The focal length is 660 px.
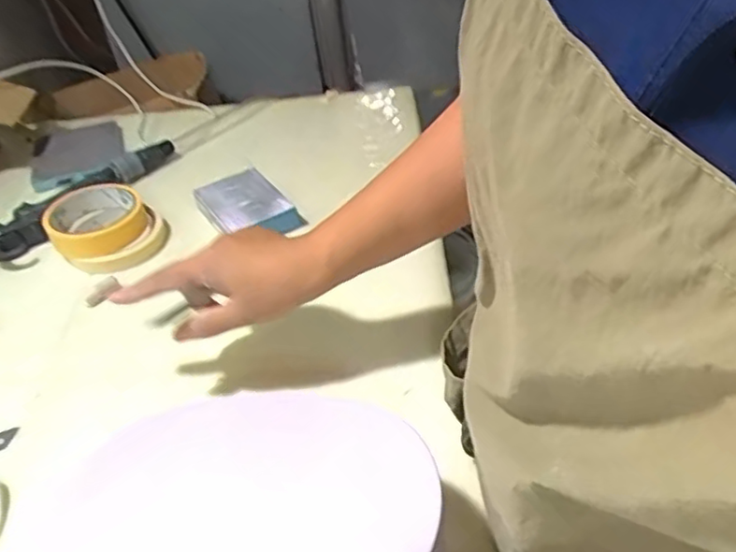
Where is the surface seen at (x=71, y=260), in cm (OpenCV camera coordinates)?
(-28.1, -1.4, 64.1)

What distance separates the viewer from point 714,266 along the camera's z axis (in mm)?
143

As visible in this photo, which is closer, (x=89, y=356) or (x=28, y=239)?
(x=89, y=356)

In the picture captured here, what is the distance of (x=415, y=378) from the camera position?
1.610ft

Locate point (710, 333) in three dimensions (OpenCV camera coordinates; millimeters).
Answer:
(77, 13, 144)

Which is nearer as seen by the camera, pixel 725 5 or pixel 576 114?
pixel 725 5

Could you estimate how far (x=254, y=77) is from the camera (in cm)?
128.5

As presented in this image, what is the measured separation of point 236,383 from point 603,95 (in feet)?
1.32

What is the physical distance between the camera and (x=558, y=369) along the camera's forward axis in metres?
0.20

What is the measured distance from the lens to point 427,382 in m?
0.49

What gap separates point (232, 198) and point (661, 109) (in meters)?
0.54

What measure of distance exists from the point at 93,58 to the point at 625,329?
1138mm

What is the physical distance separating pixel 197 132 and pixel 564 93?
0.67 meters

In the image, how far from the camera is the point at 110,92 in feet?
3.46

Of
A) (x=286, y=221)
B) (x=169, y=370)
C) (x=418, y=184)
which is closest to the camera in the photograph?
(x=418, y=184)

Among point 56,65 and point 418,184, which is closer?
point 418,184

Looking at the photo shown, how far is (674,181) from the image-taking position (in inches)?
5.82

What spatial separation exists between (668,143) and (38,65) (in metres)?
0.81

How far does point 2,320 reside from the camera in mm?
596

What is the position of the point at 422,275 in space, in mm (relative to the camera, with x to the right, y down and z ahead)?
(47, 0, 560)

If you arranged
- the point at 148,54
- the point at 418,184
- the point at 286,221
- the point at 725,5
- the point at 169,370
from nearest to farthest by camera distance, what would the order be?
the point at 725,5 < the point at 418,184 < the point at 169,370 < the point at 286,221 < the point at 148,54

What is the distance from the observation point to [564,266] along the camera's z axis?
0.18m

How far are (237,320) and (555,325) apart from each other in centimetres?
30.7
